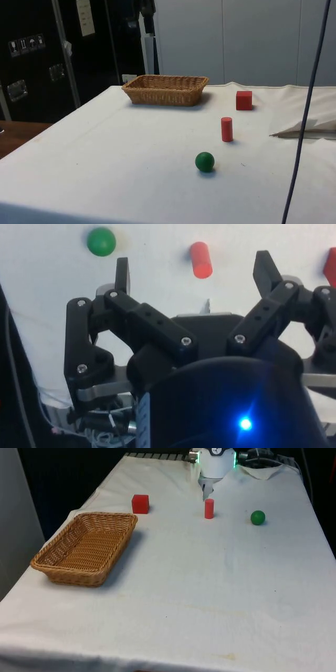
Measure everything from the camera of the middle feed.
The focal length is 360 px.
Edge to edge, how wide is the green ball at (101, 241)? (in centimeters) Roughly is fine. 4 centimeters
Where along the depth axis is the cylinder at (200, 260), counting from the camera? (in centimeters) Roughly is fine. 54 centimeters
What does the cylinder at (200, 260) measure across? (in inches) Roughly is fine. 1 inch
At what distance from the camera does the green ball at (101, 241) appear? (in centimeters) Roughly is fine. 53 centimeters
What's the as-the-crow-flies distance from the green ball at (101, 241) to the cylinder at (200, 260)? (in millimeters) 150 millimeters
